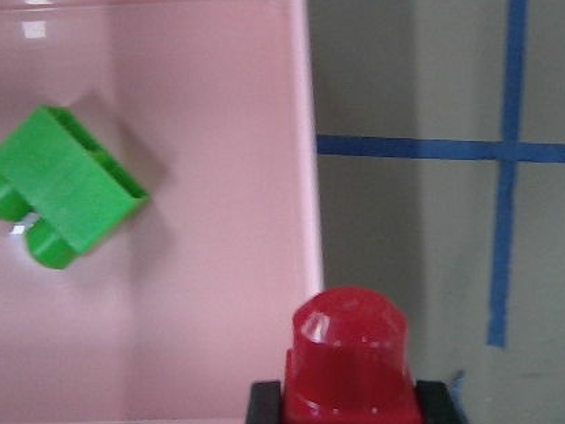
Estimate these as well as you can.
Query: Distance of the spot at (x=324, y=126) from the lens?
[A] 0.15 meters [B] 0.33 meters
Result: B
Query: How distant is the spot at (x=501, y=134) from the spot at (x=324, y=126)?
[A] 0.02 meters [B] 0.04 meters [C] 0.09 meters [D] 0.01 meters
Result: C
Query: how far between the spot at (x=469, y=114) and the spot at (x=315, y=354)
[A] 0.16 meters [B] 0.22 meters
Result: B
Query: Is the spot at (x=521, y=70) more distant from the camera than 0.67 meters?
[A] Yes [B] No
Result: B
